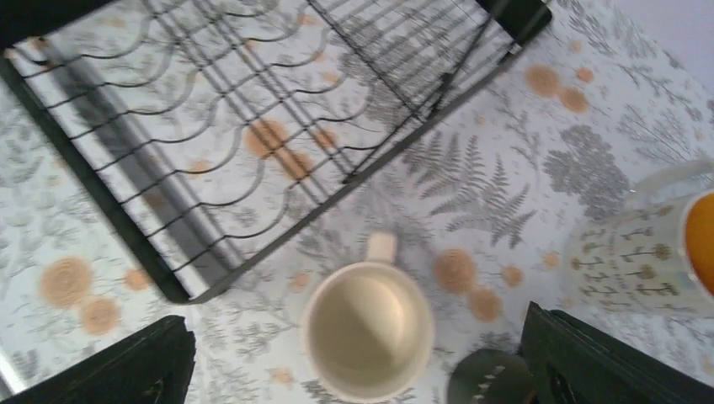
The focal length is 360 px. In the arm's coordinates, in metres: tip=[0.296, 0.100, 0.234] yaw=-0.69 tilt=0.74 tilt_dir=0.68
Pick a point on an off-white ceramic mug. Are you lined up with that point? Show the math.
Off-white ceramic mug: at (368, 324)
Going straight down, the gripper lands at: (325, 317)
Gap right in the picture ≈ 0.038 m
Gap up in the picture ≈ -0.006 m
Picture right, in the arm's axes = (cos(yaw), sin(yaw)) = (cos(-0.69), sin(-0.69)) = (0.771, -0.637)
Picture up, in the arm's axes = (-sin(yaw), cos(yaw)) = (0.637, 0.771)
Move = gap right × picture right + gap up × picture up = 0.038 × (0.771, -0.637) + (-0.006) × (0.637, 0.771) = (0.025, -0.029) m
New position = tip + move = (0.296, 0.100) + (0.025, -0.029) = (0.321, 0.071) m
Length of the move = √(0.025² + (-0.029)²) = 0.038 m
Lined up (within 0.02 m)? 0.038 ≥ 0.02, so no
